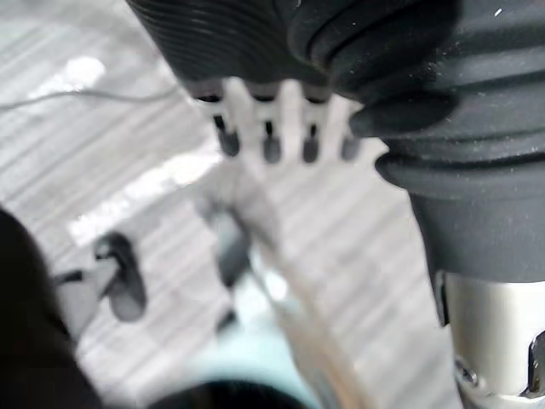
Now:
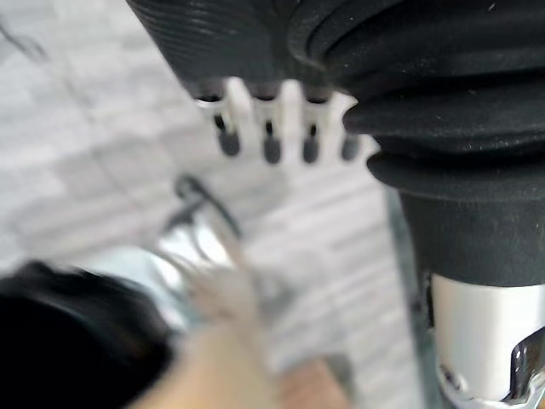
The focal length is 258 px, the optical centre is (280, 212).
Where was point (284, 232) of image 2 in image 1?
[396, 310]
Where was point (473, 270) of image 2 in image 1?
on the gripper
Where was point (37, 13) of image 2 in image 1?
[149, 233]
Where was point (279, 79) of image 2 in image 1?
on the gripper
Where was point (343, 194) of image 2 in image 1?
hidden
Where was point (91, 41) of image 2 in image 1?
[194, 234]
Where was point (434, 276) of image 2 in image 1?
on the gripper
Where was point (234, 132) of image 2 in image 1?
on the gripper
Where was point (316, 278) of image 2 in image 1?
[441, 338]
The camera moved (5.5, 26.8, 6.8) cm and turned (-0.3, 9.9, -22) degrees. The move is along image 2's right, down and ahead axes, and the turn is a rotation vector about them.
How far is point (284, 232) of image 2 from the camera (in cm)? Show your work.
In image 1: (396, 310)
Lens distortion: small
With the camera's turn undone = (396, 310) rotated by (0.3, -9.9, 22) degrees = (305, 330)
Disparity in y = 330 - 232 = 98 px
Pixels from centre = 330 - 212 = 118 px
Depth = (focal length * move down - pixels from centre * move ahead) / disparity = (258 * 26.8 - 118 * 6.8) / 98 = (6914.4 - 802.4) / 98 = 6112 / 98 = 62.4 cm
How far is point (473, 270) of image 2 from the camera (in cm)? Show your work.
In image 1: it moves with the camera, so can't triangulate
Depth by eye ≈ 6.5 cm
